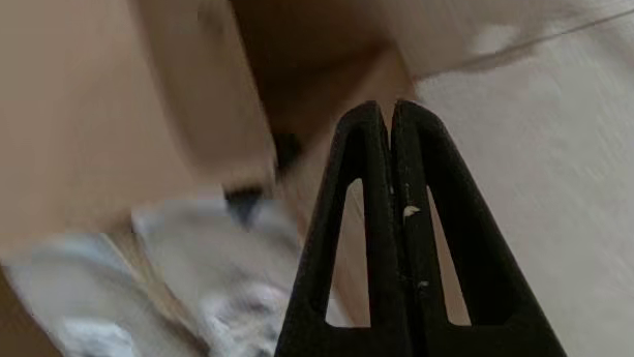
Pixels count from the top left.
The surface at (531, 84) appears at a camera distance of 11.4 in.
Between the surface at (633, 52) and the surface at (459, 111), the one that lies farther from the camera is the surface at (459, 111).
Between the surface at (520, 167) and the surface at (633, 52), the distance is 2.9 in.
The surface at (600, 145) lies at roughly 11.5 in from the camera.
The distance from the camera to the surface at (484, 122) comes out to 12.1 in.
